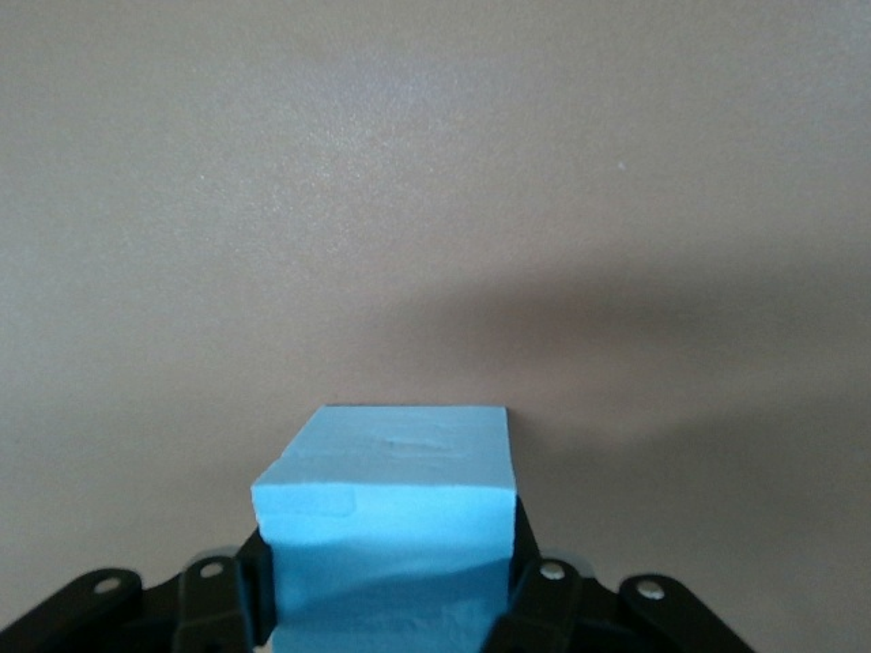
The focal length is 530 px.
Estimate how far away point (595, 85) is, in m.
0.154
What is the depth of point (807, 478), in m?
0.166
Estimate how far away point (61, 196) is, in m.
0.176
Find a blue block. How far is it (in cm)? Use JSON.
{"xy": [385, 504], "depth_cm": 12.0}
